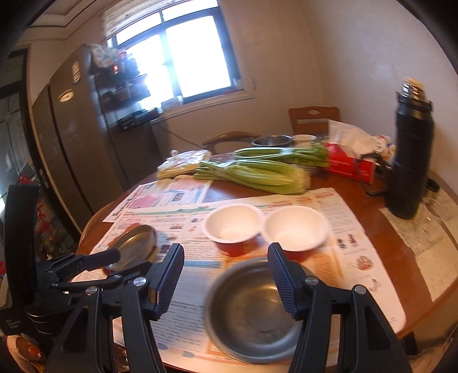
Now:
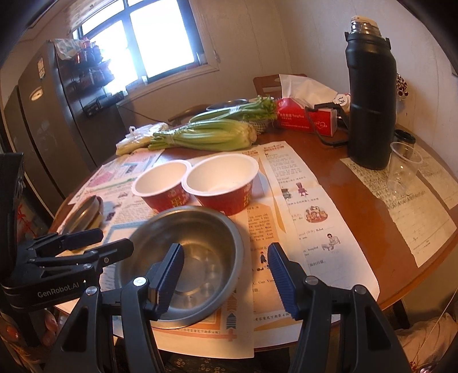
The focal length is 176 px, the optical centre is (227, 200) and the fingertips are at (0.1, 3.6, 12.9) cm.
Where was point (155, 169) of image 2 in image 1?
[221, 211]
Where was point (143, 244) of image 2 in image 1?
[226, 290]
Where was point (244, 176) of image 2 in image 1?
[315, 232]
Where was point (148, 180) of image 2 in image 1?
[218, 222]
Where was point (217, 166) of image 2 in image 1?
[289, 218]
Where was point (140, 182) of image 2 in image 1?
[209, 223]
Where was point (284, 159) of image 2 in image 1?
[336, 209]
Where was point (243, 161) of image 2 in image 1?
[313, 216]
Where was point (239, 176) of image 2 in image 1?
[310, 231]
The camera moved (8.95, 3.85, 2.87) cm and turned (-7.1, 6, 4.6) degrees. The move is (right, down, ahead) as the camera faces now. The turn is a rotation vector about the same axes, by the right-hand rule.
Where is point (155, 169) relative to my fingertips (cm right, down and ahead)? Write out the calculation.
Match in image 1: (221, 211)
Lens distortion: too large to triangulate
Depth by eye ≈ 30.6 cm
Right of the camera ≈ -13.5 cm
Down from the camera ≈ -5.8 cm
Offset = (right, down, depth) − fingertips = (-13.5, -5.8, 30.6) − (0.1, 3.6, 12.9) = (-13.6, -9.4, 17.7) cm
Between the fingers? no
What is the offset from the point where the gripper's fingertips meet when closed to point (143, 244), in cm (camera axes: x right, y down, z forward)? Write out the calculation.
Match in image 1: (226, 290)
Lens distortion: too large to triangulate
Depth by eye ≈ 20.1 cm
Right of the camera ≈ -10.7 cm
Down from the camera ≈ 5.6 cm
Offset = (right, down, depth) − fingertips = (-10.7, 5.6, 20.1) − (0.1, 3.6, 12.9) = (-10.8, 2.0, 7.2) cm
Between the fingers? no
